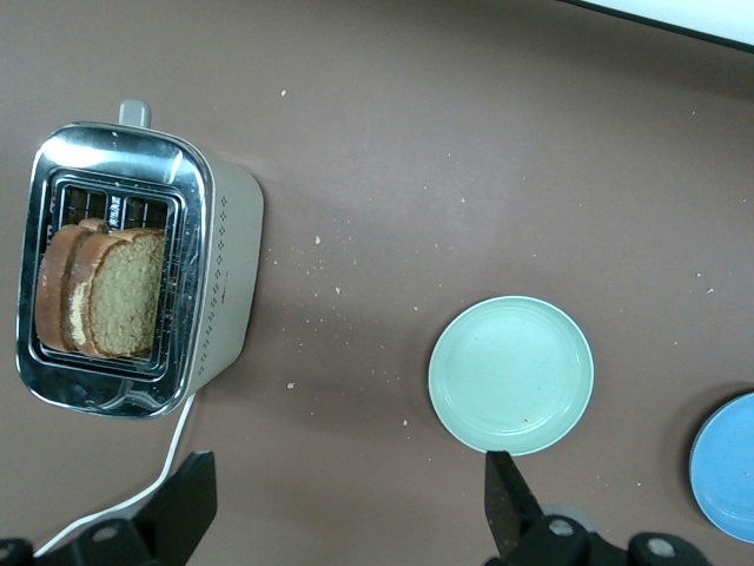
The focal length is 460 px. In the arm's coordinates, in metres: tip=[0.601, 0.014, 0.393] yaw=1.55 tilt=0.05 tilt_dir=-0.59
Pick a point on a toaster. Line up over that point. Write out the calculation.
Toaster: at (124, 173)
Where the gripper would land: (381, 296)
Error right in the image ≈ -0.203 m
Error up in the image ≈ 0.131 m
Image right, in the arm's axes = (cos(yaw), sin(yaw)) = (cos(1.55), sin(1.55)) = (0.021, 1.000)
Image up, in the arm's axes = (-sin(yaw), cos(yaw)) = (-1.000, 0.021)
Move = error right × image right + error up × image up = -0.203 × (0.021, 1.000) + 0.131 × (-1.000, 0.021) = (-0.135, -0.200) m
Goal = tip + move = (0.601, 0.014) + (-0.135, -0.200) = (0.466, -0.186) m
Distance to move = √((-0.135)² + (-0.200)²) = 0.241 m
Lined up to begin with (within 0.02 m)? 0.241 ≥ 0.02, so no
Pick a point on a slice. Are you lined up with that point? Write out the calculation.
Slice: at (116, 271)
Where the gripper would land: (381, 296)
Error right in the image ≈ -0.200 m
Error up in the image ≈ 0.054 m
Image right, in the arm's axes = (cos(yaw), sin(yaw)) = (cos(1.55), sin(1.55)) = (0.021, 1.000)
Image up, in the arm's axes = (-sin(yaw), cos(yaw)) = (-1.000, 0.021)
Move = error right × image right + error up × image up = -0.200 × (0.021, 1.000) + 0.054 × (-1.000, 0.021) = (-0.058, -0.199) m
Goal = tip + move = (0.601, 0.014) + (-0.058, -0.199) = (0.543, -0.185) m
Distance to move = √((-0.058)² + (-0.199)²) = 0.207 m
Lined up (within 0.02 m)? 0.207 ≥ 0.02, so no
